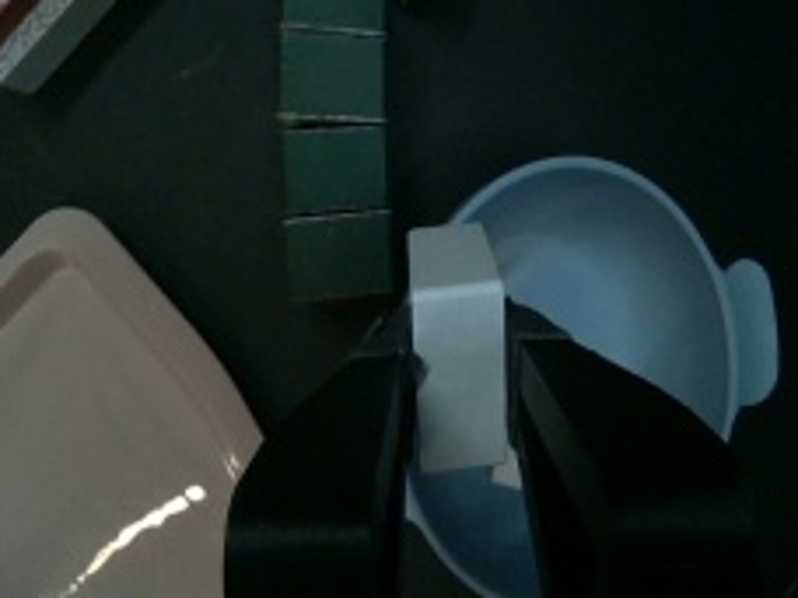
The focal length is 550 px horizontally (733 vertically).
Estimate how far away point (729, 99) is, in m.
0.272
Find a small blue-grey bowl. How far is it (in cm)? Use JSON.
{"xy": [628, 292], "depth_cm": 25.6}
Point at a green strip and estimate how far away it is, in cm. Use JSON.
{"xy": [334, 134], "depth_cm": 21.5}
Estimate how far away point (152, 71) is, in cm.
24.3
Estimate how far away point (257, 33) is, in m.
0.246
